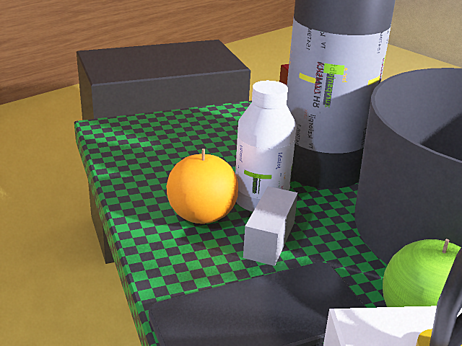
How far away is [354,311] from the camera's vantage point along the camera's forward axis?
0.350 m

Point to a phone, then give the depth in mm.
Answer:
[256, 310], 442 mm

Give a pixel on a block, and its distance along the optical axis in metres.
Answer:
[270,225], 0.490 metres

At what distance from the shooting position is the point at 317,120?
568 millimetres

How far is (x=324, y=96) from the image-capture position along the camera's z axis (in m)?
0.554

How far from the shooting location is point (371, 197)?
0.507 metres

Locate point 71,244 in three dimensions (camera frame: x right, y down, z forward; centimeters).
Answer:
(-50.2, 22.6, 193.8)

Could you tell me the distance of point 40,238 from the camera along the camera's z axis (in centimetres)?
195.6

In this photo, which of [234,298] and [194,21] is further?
[194,21]

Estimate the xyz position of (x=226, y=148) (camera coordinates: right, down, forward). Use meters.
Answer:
(-0.005, -0.026, 0.663)

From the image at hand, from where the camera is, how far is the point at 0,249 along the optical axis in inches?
74.86

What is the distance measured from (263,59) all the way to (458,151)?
113.05 inches

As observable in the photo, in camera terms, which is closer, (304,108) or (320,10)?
(320,10)

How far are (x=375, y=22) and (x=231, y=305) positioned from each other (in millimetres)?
267

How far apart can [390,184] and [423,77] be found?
0.490 ft

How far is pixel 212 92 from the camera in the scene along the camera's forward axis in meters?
1.693

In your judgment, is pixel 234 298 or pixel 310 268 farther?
pixel 310 268

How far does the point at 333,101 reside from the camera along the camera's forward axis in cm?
55.5

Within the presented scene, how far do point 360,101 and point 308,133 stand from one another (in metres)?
0.056
